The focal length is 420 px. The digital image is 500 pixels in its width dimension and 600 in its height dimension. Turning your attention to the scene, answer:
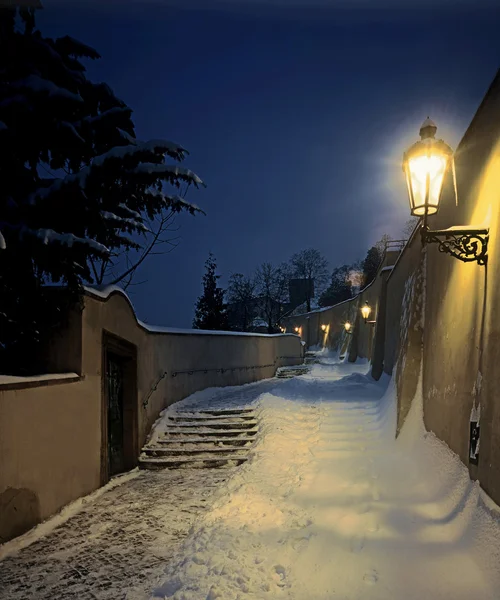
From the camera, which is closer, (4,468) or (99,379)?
(4,468)

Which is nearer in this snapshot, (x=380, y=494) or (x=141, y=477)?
(x=380, y=494)

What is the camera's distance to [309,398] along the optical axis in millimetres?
11188

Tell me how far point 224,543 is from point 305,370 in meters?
18.5

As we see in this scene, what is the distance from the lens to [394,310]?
47.1 feet

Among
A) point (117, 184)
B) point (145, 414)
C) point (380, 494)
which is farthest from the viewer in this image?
point (145, 414)

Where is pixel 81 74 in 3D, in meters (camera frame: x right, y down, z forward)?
(-3.25, -4.36, 8.02)

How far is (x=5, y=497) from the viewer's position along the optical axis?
14.6 ft

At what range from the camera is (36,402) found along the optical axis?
5020 mm

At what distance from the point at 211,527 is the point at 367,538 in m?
1.61

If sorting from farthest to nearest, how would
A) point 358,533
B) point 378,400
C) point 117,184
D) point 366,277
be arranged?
point 366,277 → point 378,400 → point 117,184 → point 358,533

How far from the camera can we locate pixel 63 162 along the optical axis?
724 centimetres

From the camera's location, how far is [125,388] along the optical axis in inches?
325

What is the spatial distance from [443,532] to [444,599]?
90 cm

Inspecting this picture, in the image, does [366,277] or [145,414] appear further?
[366,277]

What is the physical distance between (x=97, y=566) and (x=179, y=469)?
11.5 feet

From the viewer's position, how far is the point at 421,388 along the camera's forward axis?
651cm

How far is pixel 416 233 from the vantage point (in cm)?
950

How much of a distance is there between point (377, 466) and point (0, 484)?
15.1ft

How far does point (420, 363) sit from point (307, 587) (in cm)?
485

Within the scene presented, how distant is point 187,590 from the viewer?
328cm

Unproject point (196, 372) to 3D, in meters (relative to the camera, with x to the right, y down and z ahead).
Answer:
(-1.60, 2.17, 12.41)

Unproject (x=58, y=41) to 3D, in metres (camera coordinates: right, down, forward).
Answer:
(-3.55, -4.80, 7.71)
